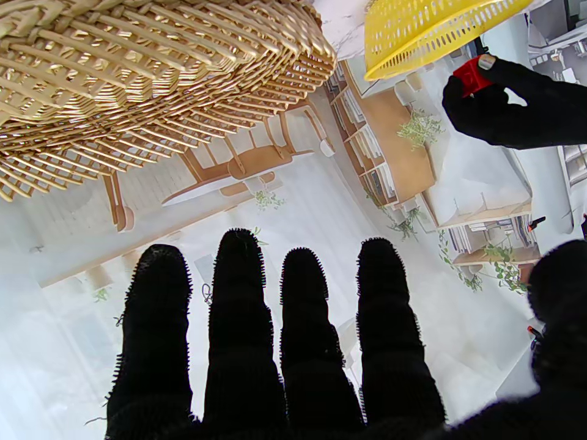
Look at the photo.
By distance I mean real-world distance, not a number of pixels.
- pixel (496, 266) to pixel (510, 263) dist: 2.3 inches
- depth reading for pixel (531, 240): 49.1 inches
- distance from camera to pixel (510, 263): 46.1 inches
